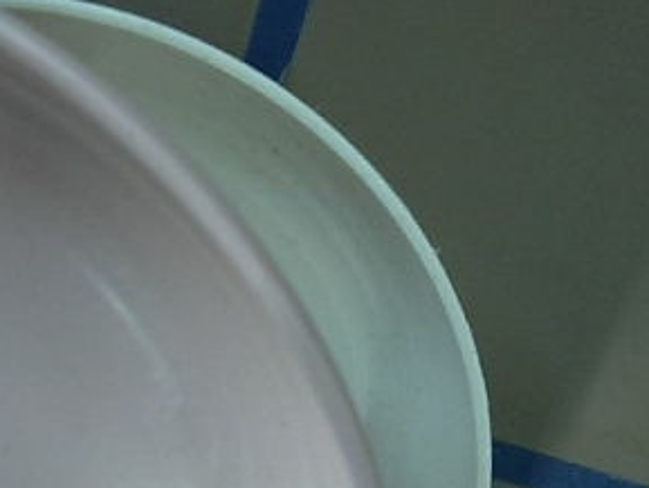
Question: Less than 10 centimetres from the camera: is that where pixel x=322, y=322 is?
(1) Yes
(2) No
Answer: 2

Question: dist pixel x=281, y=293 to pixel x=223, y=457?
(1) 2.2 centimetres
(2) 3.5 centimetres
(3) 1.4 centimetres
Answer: 2

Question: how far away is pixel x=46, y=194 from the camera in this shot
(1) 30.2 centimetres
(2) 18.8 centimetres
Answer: 2

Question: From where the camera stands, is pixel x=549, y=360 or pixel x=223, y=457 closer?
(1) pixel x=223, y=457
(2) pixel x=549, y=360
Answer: 1

